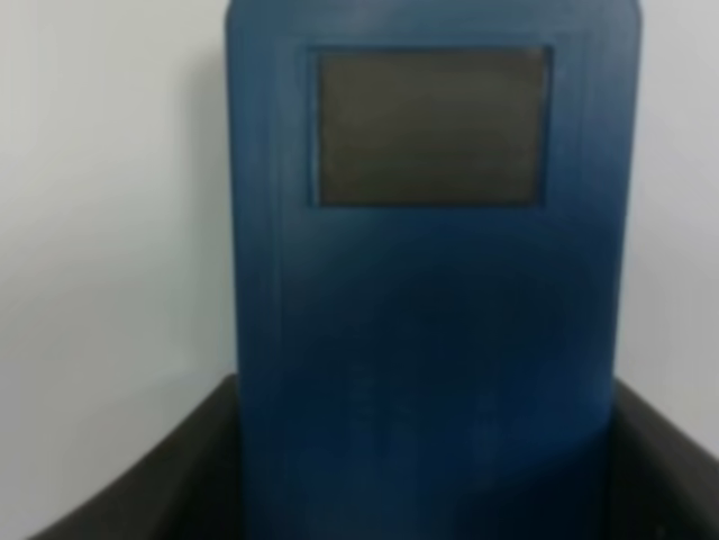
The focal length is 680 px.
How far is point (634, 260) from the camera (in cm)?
12.6
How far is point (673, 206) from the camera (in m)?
0.12
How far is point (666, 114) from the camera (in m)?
0.12
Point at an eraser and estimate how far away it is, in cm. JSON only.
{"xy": [433, 291], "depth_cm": 9.2}
